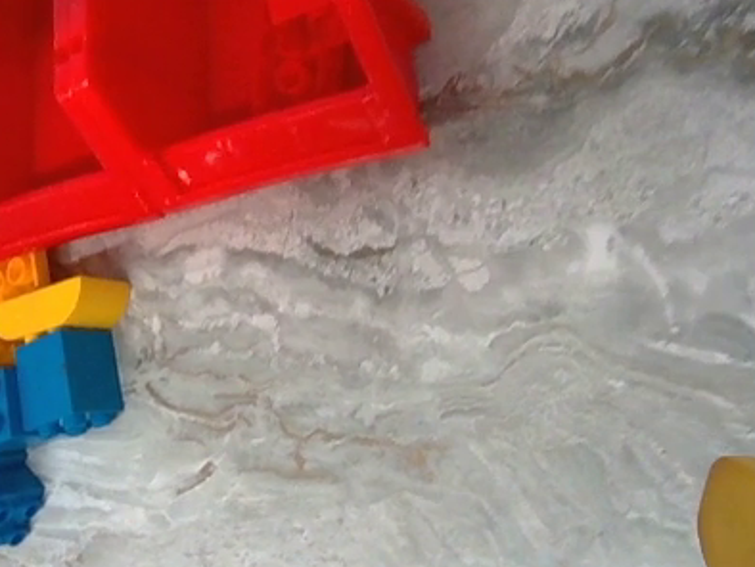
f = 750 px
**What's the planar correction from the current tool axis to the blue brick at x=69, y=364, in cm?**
11.4 cm left; 12.8 cm down

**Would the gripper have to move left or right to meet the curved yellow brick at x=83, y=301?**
Left

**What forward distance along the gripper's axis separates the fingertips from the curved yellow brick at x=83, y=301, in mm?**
218 mm

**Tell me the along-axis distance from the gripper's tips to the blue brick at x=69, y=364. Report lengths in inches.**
7.9 in

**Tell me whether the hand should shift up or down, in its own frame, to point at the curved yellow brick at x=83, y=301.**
Down

